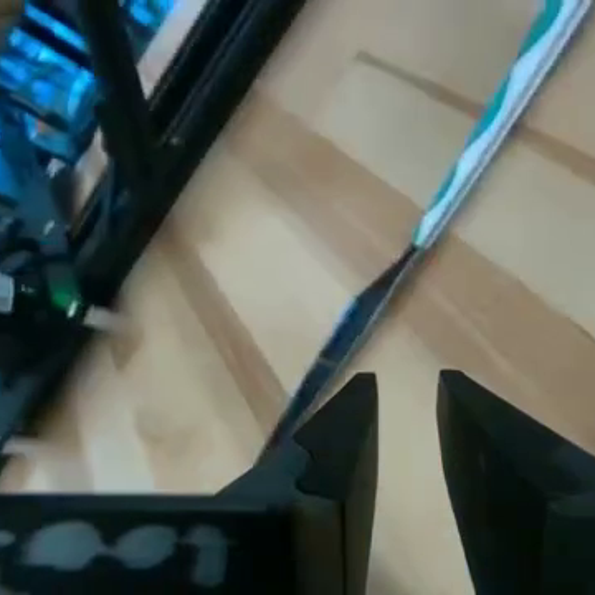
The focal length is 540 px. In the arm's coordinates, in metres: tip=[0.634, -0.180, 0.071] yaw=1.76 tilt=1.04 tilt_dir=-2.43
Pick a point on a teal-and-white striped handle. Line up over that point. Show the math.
Teal-and-white striped handle: at (499, 109)
Going straight down, the gripper lands at: (539, 448)
Error right in the picture ~ 0.011 m, after correcting for the viewing angle (in raw pixels, the point is left of the landing spot)
Error up in the picture ~ 0.116 m
Picture right, in the arm's axes = (cos(yaw), sin(yaw)) = (cos(1.76), sin(1.76)) = (-0.188, 0.982)
Picture up, in the arm's axes = (-sin(yaw), cos(yaw)) = (-0.982, -0.188)
Move = error right * picture right + error up * picture up = 0.011 * (-0.188, 0.982) + 0.116 * (-0.982, -0.188) = (-0.116, -0.011) m
New position = tip + move = (0.634, -0.180) + (-0.116, -0.011) = (0.518, -0.191) m
Length of the move = sqrt((-0.116)**2 + (-0.011)**2) = 0.117 m
Lined up before moving (within 0.02 m)? 0.117 >= 0.02, so no
